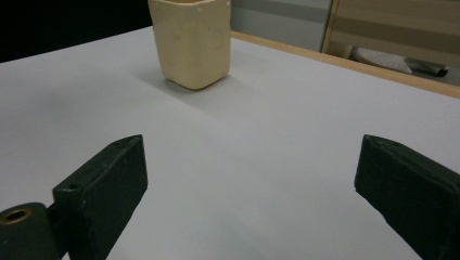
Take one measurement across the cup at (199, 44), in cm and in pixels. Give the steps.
Physical span ≈ 9.7 cm
Edges: (156, 44), (230, 44)
Span in pixels = 230 - 156 = 74 px
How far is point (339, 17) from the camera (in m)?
1.310
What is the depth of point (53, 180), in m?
0.201
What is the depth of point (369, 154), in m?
0.084
